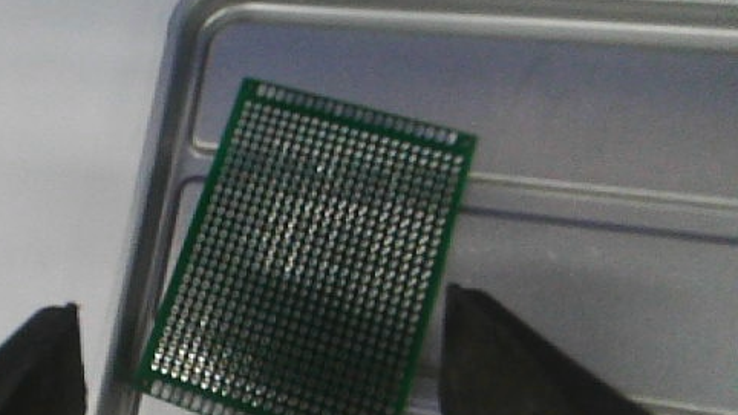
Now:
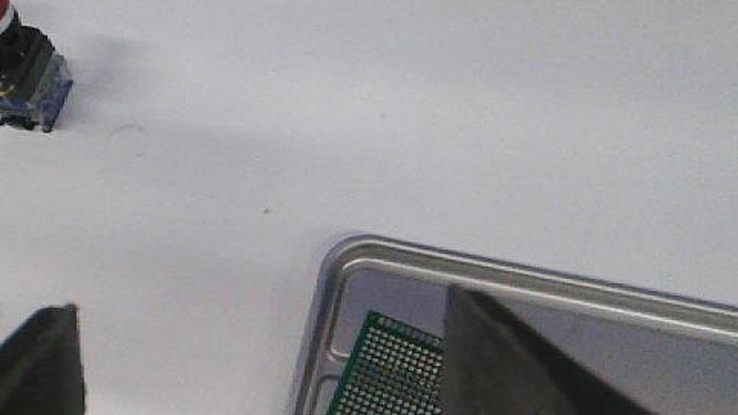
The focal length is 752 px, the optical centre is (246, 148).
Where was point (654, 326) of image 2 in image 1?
[662, 41]
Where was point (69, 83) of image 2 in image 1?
out of view
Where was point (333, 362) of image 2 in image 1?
[197, 158]
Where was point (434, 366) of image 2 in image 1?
[337, 143]
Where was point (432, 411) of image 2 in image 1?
[336, 205]
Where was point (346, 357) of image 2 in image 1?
[214, 148]
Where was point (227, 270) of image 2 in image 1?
[43, 49]
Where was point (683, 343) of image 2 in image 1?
[706, 60]
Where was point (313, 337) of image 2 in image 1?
[163, 126]
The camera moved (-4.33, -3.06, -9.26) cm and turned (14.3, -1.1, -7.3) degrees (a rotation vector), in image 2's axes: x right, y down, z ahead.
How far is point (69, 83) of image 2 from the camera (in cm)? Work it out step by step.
Same point in image 1: out of view, so can't triangulate
Depth ≈ 36.7 cm
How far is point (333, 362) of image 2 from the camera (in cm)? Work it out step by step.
Same point in image 1: (197, 158)
Lens distortion: small
With the camera's turn undone = (197, 158) rotated by (-14.3, 1.1, 7.3) degrees = (197, 344)
Parallax in x = 197 - 333 = -136 px
Pixels from centre = 197 - 246 = -49 px
Depth = (focal length × move right - pixels from centre × move ahead) / parallax = (752 × (-4.33) - (-49) × (-9.26)) / (-136) = (-3256.16 - 453.74) / (-136) = -3709.9 / (-136) = 27.3 cm
